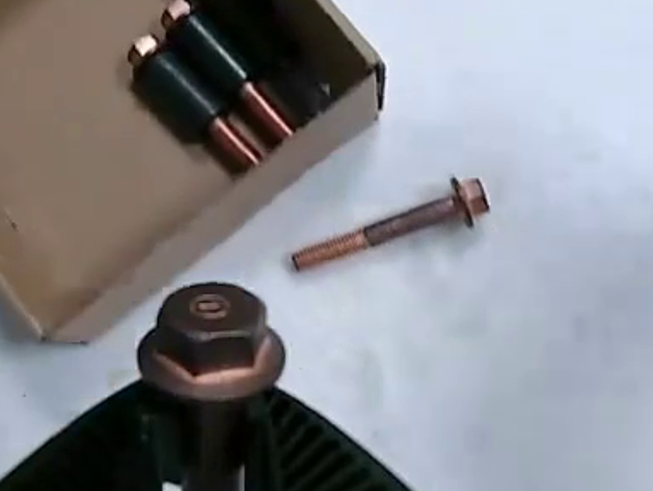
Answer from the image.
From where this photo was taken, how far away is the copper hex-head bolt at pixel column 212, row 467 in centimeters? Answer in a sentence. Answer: It's 12.5 centimetres away.
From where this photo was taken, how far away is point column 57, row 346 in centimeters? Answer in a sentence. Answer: It's 30.6 centimetres away.
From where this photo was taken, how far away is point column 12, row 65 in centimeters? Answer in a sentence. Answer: It's 32.3 centimetres away.
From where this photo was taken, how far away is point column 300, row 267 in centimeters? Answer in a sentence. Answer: It's 29.9 centimetres away.
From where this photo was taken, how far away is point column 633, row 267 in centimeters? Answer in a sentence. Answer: It's 29.6 centimetres away.
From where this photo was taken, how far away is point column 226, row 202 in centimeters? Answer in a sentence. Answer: It's 26.6 centimetres away.
